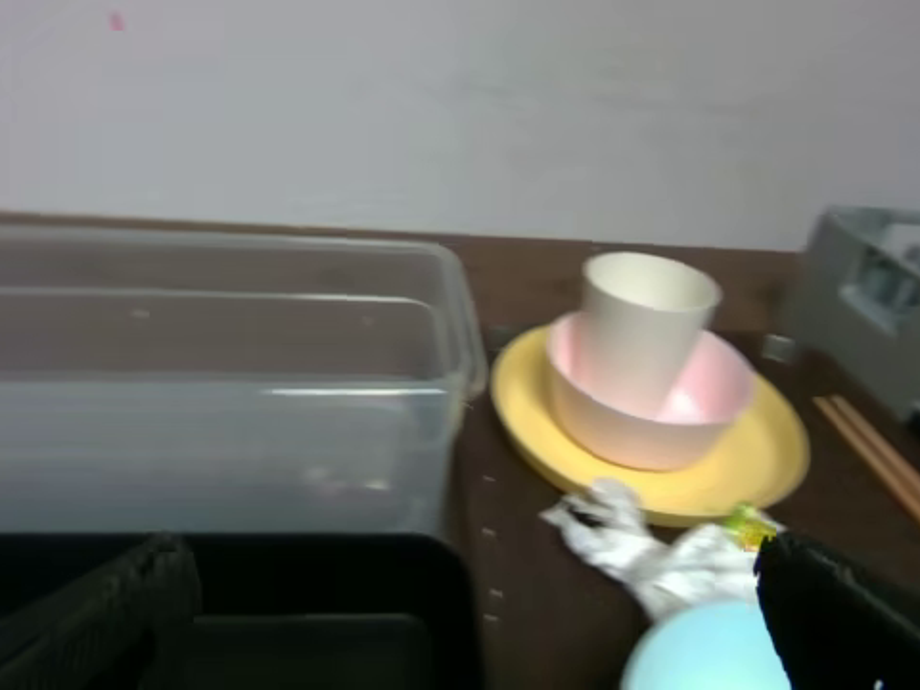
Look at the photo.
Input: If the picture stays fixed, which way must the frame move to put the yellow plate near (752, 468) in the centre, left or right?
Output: right
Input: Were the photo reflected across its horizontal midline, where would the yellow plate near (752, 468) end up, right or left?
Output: right
